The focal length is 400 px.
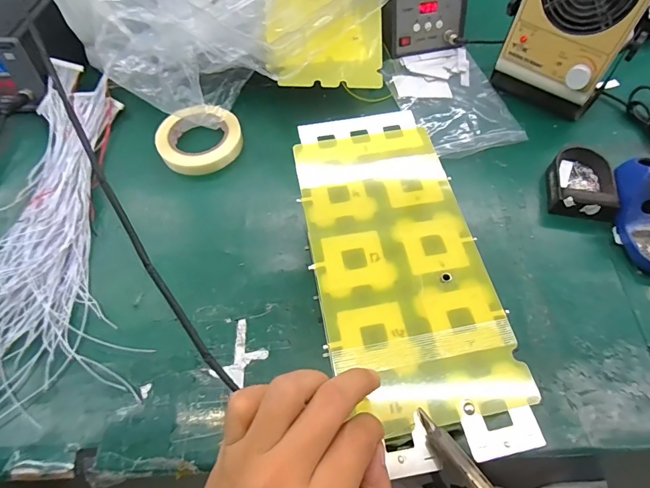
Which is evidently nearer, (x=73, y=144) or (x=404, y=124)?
(x=404, y=124)

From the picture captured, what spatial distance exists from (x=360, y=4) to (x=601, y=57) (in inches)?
12.73

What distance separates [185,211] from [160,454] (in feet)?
0.94

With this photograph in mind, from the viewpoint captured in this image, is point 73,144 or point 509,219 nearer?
point 509,219

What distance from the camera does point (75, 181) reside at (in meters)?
0.54

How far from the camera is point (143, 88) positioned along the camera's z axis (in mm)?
544

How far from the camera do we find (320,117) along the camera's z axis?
2.054 ft

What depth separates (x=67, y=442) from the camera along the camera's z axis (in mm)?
399

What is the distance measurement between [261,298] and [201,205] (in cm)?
16.7

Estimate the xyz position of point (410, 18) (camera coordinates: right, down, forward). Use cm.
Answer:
(13.7, -36.0, 64.1)

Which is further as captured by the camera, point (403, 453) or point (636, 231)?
point (636, 231)

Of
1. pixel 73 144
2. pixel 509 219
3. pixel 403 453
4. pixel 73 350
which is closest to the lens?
pixel 403 453

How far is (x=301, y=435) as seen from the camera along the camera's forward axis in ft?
0.63

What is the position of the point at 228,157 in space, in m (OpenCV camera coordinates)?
(-0.139, -0.124, 0.591)

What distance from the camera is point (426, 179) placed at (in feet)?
1.23

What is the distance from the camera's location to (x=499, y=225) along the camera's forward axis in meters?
0.50

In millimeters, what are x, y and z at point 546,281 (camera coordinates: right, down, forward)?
(262, 44, 460)

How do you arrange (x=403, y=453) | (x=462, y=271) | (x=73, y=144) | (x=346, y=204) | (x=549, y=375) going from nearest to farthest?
(x=403, y=453) → (x=462, y=271) → (x=346, y=204) → (x=549, y=375) → (x=73, y=144)

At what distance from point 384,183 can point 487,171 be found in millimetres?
250

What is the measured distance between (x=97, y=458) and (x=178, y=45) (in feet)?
1.62

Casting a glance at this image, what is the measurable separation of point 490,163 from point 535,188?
69 millimetres

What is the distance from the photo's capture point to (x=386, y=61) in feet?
2.17

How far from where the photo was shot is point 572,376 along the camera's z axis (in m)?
0.41
